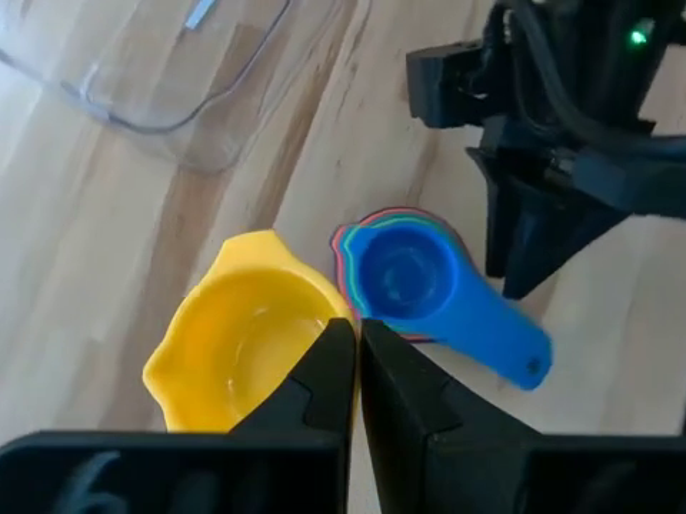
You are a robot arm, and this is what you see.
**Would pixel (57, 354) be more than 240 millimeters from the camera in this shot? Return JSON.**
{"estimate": true}

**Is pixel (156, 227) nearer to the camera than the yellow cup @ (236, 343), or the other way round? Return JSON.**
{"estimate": "yellow cup @ (236, 343)"}

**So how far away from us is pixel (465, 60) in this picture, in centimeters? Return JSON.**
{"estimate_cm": 19}

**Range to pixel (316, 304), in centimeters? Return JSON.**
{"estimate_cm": 12}

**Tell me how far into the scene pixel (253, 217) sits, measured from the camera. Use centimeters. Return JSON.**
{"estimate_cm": 35}

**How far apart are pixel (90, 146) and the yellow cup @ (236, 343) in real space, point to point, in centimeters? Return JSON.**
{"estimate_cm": 31}

